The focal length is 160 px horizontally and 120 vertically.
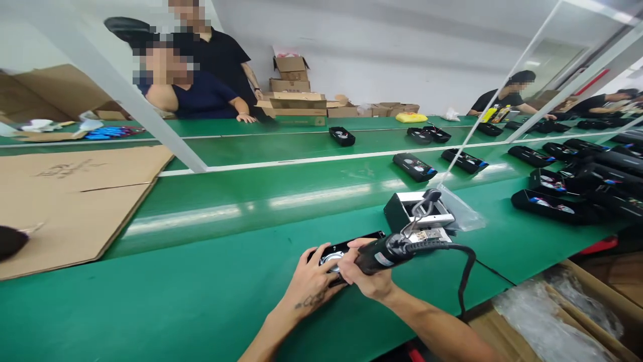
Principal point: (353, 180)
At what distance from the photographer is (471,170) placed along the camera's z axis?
867 mm

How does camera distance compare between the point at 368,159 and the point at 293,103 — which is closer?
the point at 368,159

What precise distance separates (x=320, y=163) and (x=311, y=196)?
235 mm

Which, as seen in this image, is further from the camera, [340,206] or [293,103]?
[293,103]

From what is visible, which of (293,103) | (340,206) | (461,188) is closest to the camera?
(340,206)

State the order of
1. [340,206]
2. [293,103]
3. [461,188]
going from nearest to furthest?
1. [340,206]
2. [461,188]
3. [293,103]

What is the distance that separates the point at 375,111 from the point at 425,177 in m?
2.729

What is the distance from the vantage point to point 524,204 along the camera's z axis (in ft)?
2.055

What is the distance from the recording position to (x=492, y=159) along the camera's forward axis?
1.120 metres

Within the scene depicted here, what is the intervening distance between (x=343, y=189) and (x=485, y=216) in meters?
0.577

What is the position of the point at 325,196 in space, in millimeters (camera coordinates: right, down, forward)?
(-111, 83, 626)

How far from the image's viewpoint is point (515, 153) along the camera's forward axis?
3.473 ft

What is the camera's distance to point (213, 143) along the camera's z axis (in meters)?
0.987

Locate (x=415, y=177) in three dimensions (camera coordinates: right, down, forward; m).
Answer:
(0.301, -0.021, 0.765)

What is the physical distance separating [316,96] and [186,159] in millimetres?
980

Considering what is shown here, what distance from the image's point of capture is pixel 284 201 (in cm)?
58.4

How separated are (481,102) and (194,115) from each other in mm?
2855

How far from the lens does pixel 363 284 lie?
215mm

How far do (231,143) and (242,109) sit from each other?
477 millimetres

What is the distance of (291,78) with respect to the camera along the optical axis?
84.45 inches

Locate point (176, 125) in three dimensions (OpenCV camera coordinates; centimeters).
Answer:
(-131.6, -54.3, 116.8)

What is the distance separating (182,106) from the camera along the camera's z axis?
116.5cm
